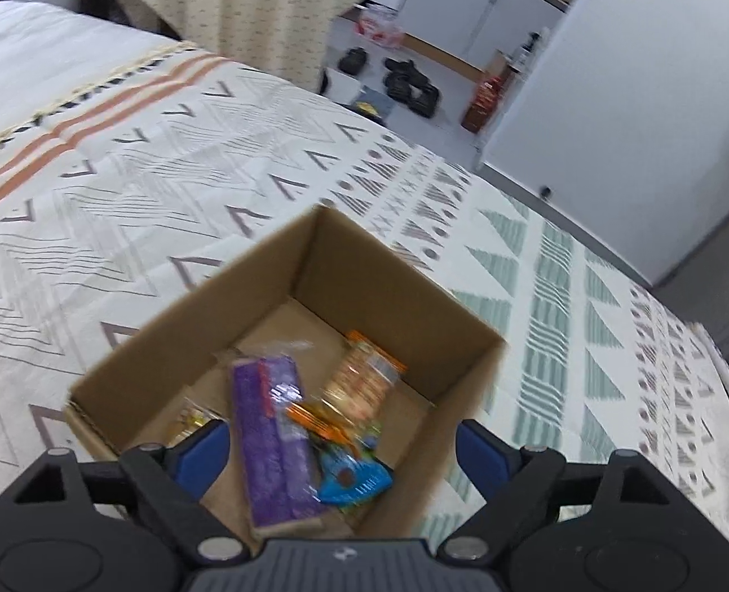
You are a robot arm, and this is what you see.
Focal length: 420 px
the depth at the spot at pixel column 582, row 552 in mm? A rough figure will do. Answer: I'd say 51 mm.
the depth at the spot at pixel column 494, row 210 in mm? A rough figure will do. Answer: I'd say 542 mm.
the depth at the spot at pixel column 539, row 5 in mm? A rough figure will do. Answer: I'd say 1834 mm.
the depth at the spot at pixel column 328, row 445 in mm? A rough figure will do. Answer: I'd say 243 mm.
